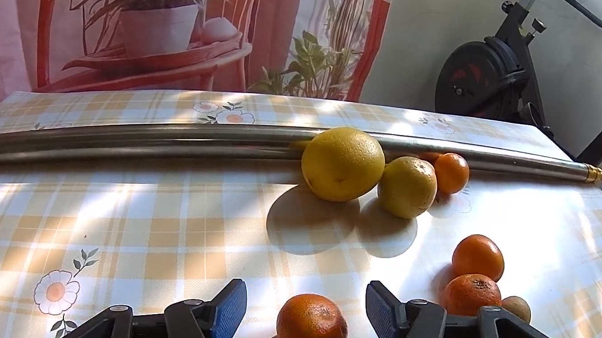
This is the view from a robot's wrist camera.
- the yellow fruit @ column 344, row 161 est. width: 0.06 meters.
- the yellow fruit @ column 344, row 161 z distance from camera: 0.22 meters.
- far object the steel pipe @ column 114, row 141 vs the small orange @ column 311, row 327: The steel pipe.
